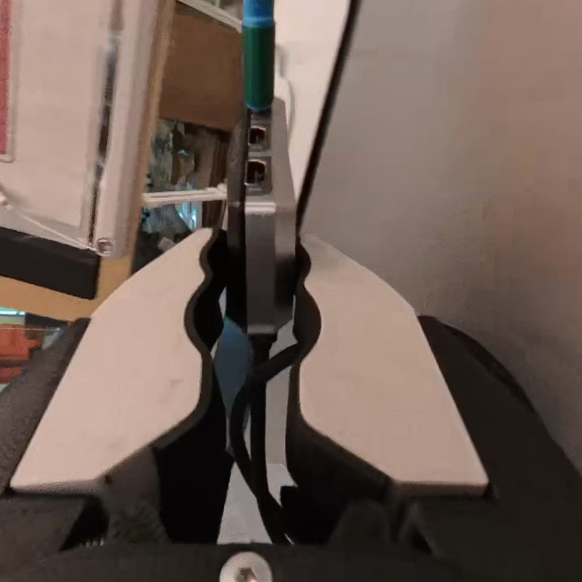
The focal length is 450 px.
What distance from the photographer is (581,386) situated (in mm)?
160

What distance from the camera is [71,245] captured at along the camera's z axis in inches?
12.07

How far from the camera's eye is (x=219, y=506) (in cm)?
28.4

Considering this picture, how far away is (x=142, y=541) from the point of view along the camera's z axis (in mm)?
56

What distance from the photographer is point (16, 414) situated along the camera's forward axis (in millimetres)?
70

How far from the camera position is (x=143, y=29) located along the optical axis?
0.25 m

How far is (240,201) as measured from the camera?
4.27 inches

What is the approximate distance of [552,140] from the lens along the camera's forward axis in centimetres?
17.2

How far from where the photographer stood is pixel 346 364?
0.09 meters
